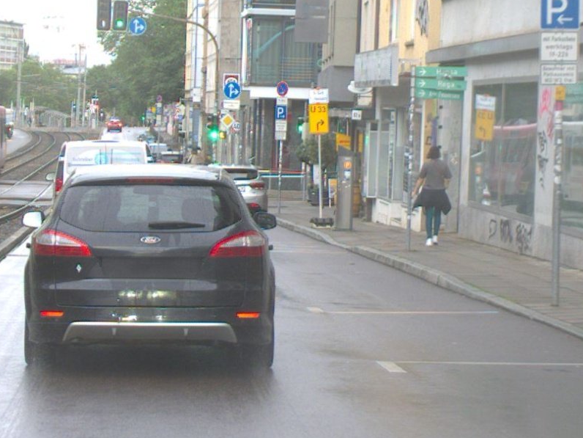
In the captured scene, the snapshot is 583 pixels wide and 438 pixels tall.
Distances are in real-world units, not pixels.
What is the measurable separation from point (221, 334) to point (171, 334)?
341mm

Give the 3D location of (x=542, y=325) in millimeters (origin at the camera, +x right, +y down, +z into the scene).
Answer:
(2349, 988, 23724)

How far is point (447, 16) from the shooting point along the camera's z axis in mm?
51934

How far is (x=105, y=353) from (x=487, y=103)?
28.0m

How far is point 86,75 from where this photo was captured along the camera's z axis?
661 inches

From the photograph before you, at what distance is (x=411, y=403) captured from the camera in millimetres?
15576

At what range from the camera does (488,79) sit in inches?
1750

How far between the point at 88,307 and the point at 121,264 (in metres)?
0.38

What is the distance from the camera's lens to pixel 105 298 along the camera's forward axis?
55.4 feet

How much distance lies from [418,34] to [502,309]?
3298 cm

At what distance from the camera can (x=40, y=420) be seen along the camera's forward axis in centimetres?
1450

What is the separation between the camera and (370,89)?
61687mm

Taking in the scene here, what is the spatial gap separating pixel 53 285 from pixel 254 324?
4.67ft

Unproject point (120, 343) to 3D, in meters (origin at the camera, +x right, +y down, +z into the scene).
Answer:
(-1.17, 0.85, 17.19)

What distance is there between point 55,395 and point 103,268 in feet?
3.47

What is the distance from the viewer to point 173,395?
16.4m

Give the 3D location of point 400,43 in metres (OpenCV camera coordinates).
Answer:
(2.64, -4.20, 60.82)

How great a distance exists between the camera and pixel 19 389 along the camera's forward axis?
16.9 meters
